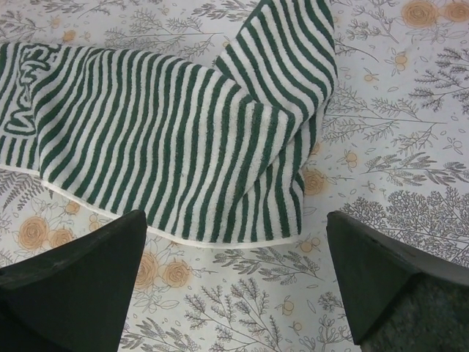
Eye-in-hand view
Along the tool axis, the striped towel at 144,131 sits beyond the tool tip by 20.1 centimeters.
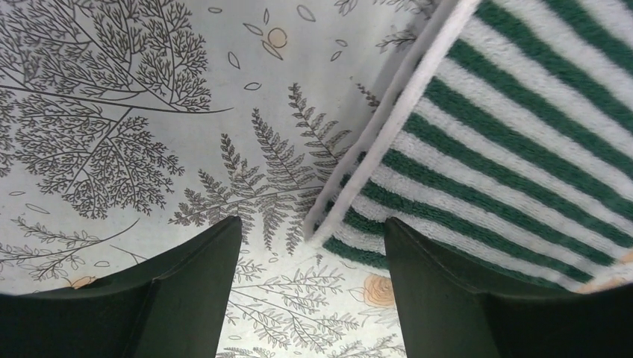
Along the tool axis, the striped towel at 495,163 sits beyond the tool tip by 3.5 centimeters.
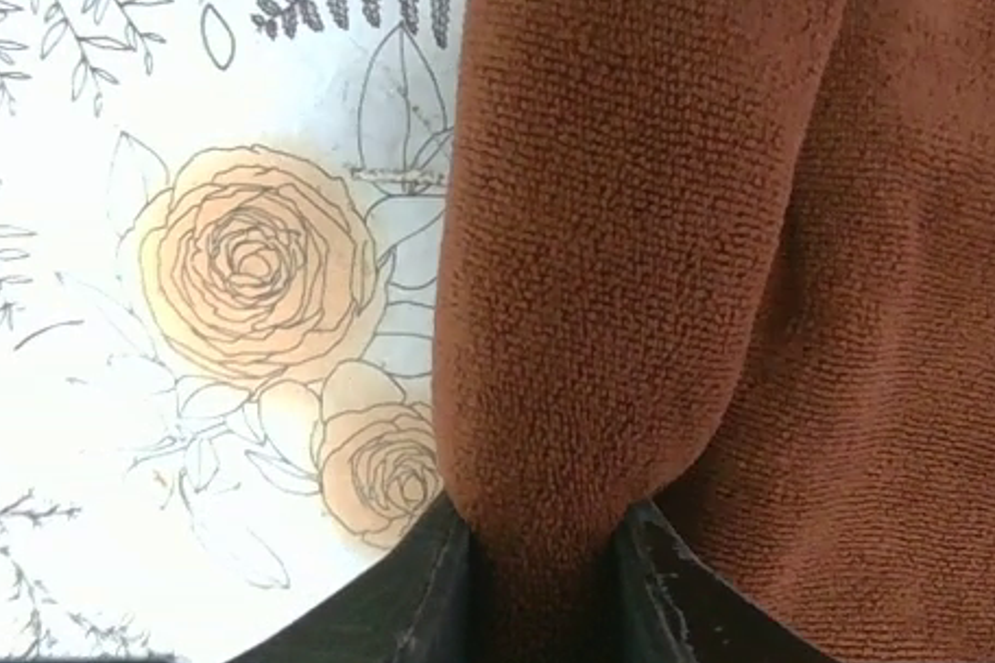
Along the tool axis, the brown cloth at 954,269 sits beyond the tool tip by 2.8 centimeters.
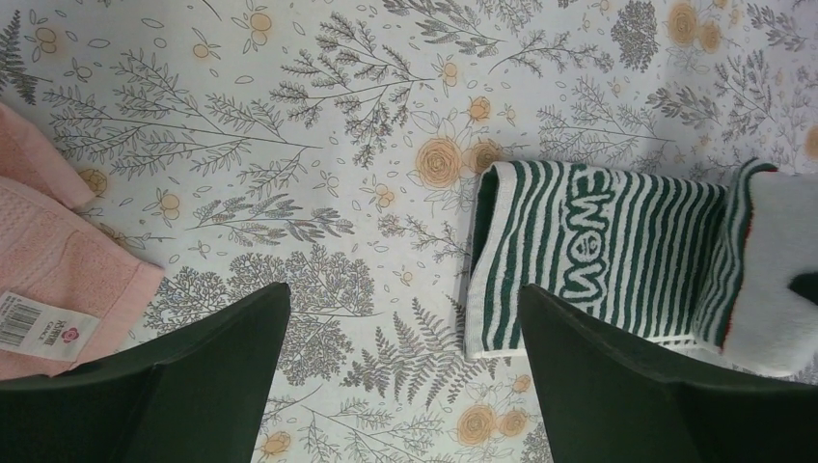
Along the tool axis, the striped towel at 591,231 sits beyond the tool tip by 16.8 centimeters.
